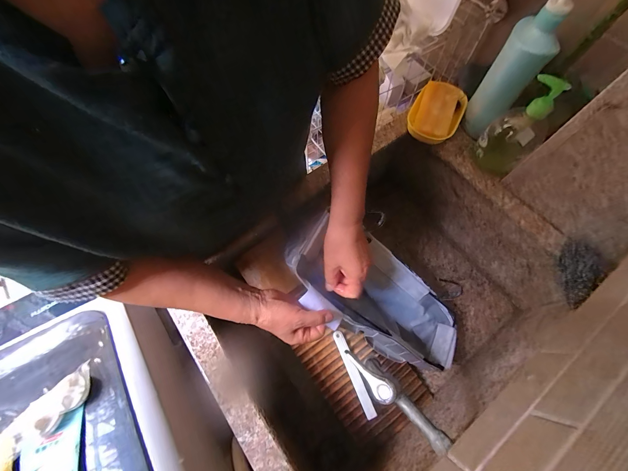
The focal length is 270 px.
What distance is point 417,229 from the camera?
708 millimetres

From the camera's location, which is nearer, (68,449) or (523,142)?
(68,449)

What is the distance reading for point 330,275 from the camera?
0.417 m

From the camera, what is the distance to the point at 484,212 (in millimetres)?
539

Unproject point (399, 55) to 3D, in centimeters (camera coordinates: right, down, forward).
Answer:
(14.1, -29.4, 43.5)

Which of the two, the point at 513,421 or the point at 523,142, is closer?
the point at 513,421

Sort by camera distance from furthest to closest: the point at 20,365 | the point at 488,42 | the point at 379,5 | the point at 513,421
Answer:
the point at 488,42, the point at 20,365, the point at 379,5, the point at 513,421

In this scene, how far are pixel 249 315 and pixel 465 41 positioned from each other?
690 millimetres

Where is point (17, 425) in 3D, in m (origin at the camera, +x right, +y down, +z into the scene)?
(-0.333, 0.214, 0.299)

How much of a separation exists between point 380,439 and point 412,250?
0.424 m

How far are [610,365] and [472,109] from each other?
476 millimetres

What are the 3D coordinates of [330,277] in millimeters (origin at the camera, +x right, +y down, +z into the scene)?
(26, 67, 422)

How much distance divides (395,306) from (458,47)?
57.2 cm

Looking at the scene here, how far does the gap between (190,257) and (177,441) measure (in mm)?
219

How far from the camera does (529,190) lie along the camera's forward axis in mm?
466

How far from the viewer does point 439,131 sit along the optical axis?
50.1 centimetres

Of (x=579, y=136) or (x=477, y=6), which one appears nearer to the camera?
(x=579, y=136)

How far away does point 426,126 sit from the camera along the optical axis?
0.511m

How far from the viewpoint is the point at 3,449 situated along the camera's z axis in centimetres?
28.4

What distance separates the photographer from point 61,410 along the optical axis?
0.297m

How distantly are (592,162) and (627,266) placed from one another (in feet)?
0.491

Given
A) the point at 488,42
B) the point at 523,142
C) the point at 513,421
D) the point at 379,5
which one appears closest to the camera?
the point at 513,421

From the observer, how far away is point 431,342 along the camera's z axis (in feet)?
1.812
